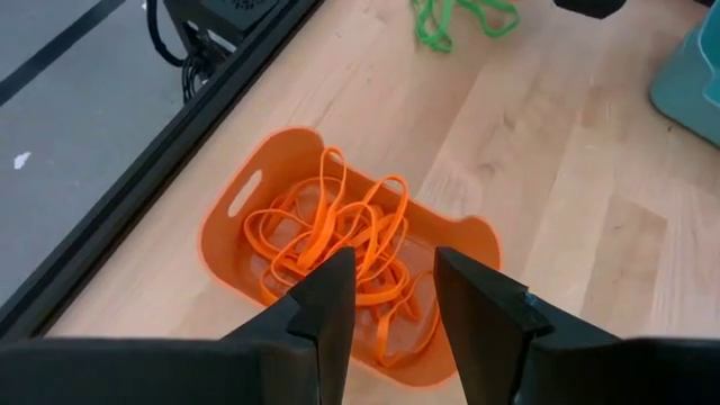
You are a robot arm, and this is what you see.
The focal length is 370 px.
With the camera turning rightward, would whatever is at the centre of the current view leave the shot later or earlier than the teal basket at (686, 83)?
Answer:
earlier
Suppose the photo fades out column by column, beginning on the right. Is the teal basket at (686, 83) gone before the middle of the picture?
Answer:
yes
